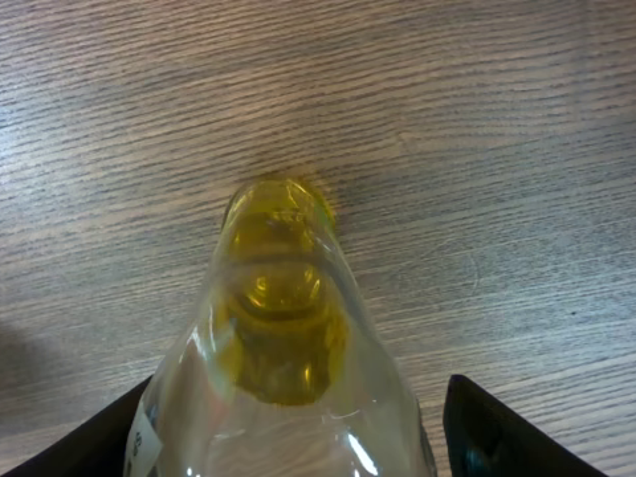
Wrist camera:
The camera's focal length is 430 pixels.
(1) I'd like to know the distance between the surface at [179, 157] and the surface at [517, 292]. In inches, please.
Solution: I'd say 6.3 inches.
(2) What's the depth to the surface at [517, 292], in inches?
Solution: Depth: 7.8 inches.
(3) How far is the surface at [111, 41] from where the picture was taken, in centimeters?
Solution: That's 15.2 centimeters.
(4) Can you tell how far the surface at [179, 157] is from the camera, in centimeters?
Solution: That's 16.7 centimeters.
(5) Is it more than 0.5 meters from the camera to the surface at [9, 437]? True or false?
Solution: false
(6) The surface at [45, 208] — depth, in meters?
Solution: Looks like 0.168 meters.
